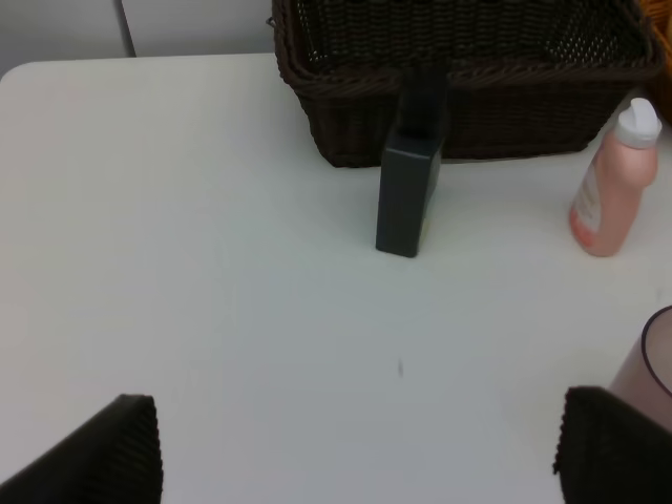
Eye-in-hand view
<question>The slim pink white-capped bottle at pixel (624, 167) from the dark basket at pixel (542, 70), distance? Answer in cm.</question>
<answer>9.8cm</answer>
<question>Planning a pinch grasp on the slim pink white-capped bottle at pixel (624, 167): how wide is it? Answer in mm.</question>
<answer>The slim pink white-capped bottle at pixel (624, 167): about 41mm.</answer>
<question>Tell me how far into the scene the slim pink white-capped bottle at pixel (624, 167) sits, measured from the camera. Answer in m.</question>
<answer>The camera is 0.425m from the slim pink white-capped bottle at pixel (624, 167).</answer>
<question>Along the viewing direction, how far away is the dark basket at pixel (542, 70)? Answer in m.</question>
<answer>I'd say 0.471m.</answer>
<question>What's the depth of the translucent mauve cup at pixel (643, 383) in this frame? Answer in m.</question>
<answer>Approximately 0.329m.</answer>
